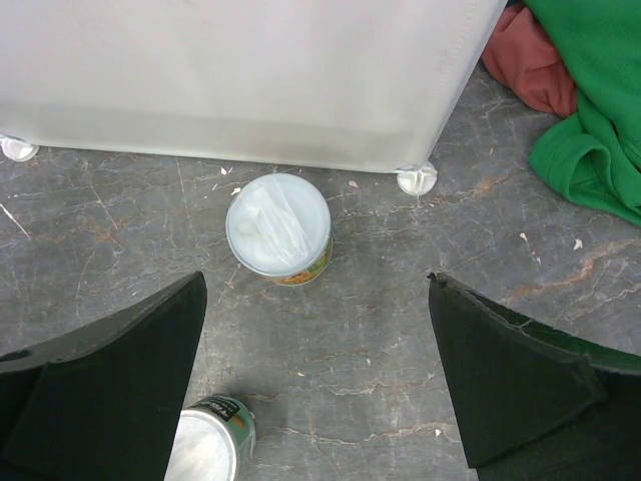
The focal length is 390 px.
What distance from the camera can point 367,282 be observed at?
0.35m

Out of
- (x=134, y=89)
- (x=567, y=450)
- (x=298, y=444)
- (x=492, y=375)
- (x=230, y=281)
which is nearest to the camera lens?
(x=567, y=450)

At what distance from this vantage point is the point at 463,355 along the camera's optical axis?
0.373 ft

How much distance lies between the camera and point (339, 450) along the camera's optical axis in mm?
323

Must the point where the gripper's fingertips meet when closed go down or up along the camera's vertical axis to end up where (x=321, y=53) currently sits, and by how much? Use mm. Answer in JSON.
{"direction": "up", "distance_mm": 117}

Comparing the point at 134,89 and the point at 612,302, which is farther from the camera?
the point at 612,302

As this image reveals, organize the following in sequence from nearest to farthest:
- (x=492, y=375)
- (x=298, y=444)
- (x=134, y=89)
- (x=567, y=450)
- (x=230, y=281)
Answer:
(x=567, y=450)
(x=492, y=375)
(x=134, y=89)
(x=298, y=444)
(x=230, y=281)

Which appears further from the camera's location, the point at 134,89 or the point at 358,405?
the point at 358,405

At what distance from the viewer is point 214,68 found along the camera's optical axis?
232mm

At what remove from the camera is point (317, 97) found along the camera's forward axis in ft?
0.82

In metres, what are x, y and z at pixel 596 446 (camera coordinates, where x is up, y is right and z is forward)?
(-0.033, 0.044, 0.062)

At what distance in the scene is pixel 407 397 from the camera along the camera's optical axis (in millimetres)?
328

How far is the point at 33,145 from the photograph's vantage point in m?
0.39

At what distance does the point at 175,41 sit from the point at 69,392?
200 millimetres

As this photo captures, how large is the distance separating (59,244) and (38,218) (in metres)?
0.04

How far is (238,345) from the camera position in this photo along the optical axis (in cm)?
34.5

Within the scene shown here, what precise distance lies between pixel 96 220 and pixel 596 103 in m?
0.46

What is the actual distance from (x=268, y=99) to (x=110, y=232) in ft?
0.72

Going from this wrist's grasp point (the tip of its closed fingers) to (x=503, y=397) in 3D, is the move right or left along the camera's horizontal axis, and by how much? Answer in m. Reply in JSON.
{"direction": "right", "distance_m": 0.044}

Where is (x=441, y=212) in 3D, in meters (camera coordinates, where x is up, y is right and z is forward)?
(0.026, 0.111, 0.357)

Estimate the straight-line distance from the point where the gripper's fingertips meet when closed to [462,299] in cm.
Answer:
5.5

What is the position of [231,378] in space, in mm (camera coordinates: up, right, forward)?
(-119, -77, 340)

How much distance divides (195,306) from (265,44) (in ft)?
0.47

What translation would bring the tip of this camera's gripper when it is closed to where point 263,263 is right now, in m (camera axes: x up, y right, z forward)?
(0.002, -0.037, 0.123)

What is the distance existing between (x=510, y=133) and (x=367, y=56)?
22.5cm

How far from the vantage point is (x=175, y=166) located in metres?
0.38

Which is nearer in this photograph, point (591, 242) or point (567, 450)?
point (567, 450)
